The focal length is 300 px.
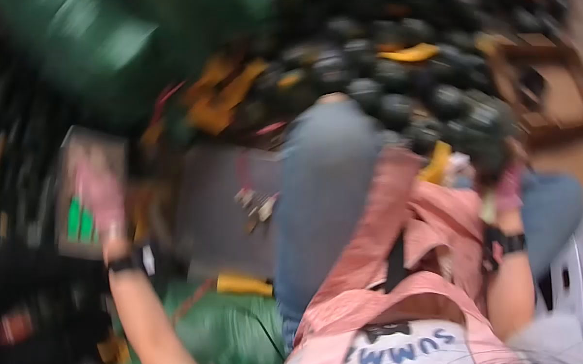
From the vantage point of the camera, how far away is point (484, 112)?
33.2 centimetres

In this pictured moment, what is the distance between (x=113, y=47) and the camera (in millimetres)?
436

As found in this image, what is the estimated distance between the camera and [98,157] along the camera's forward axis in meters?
0.380

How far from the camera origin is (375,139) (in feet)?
1.188

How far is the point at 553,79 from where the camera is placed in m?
0.514

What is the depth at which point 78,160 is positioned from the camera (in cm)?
38.1

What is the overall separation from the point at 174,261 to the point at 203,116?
0.405m

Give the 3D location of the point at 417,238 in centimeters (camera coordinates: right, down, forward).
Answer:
(19.4, 9.3, 42.9)

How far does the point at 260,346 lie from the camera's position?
0.584 meters

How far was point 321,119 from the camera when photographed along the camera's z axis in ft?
1.160

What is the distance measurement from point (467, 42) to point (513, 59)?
0.461 feet

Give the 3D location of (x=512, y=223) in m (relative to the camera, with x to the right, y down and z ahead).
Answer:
(0.329, 0.074, 0.354)

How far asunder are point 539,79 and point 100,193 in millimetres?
978

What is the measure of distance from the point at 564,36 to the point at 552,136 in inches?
17.10

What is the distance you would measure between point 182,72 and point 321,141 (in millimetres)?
390

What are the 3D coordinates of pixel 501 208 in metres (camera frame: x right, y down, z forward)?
(0.313, 0.051, 0.366)

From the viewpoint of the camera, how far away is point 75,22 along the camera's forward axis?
0.385 m
